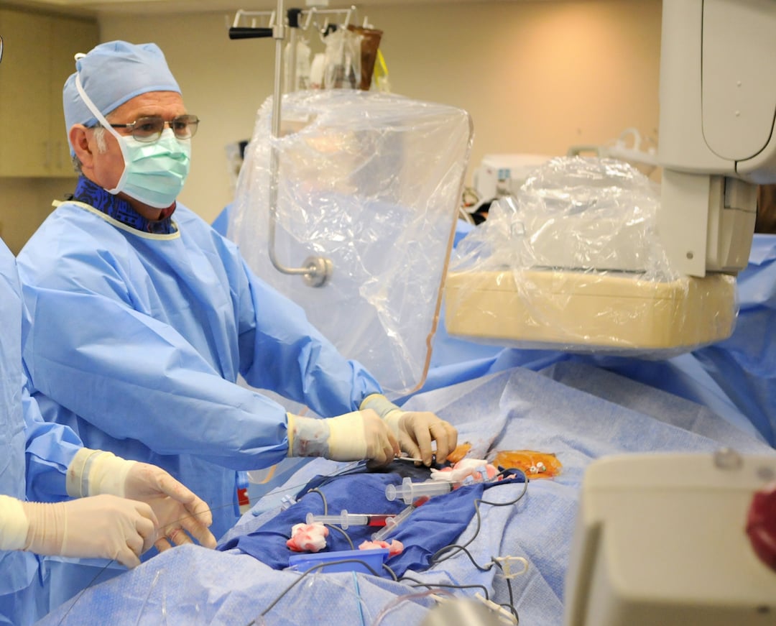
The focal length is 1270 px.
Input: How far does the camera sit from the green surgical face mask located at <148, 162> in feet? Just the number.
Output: 7.9
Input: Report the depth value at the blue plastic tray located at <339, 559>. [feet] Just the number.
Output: 6.0
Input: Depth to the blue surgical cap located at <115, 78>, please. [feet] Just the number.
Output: 7.8
